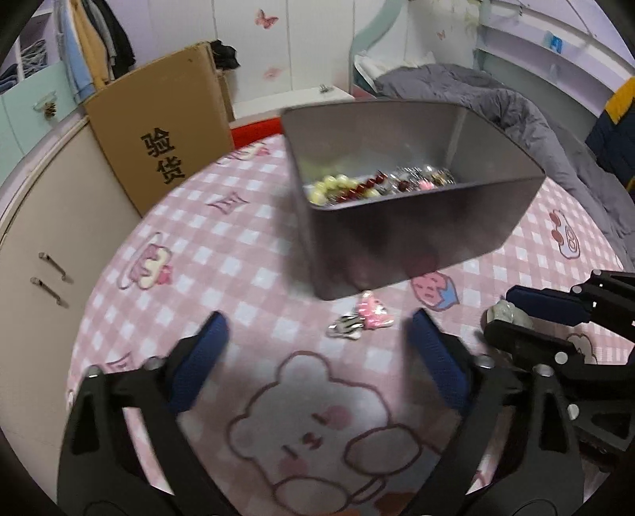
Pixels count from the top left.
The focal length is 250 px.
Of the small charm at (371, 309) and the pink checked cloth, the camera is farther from the small charm.
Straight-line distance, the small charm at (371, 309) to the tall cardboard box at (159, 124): 81.4 centimetres.
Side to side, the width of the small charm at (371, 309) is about 1.3 centimetres.
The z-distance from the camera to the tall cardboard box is 58.0 centimetres.
